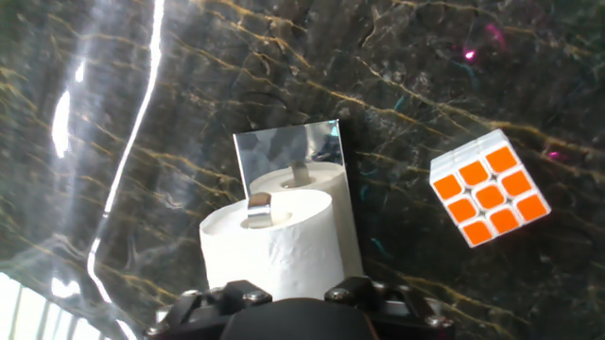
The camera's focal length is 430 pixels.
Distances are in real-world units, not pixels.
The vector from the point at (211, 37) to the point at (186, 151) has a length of 10.8 cm.
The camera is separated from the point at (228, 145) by 39.0 cm.
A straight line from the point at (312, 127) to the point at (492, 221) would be 15.4 cm long.
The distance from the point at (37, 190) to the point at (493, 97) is 46.5 cm.
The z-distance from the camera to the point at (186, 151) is 40.3 cm.
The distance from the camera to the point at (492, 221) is 28.7 cm.
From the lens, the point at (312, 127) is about 35.7 cm away.
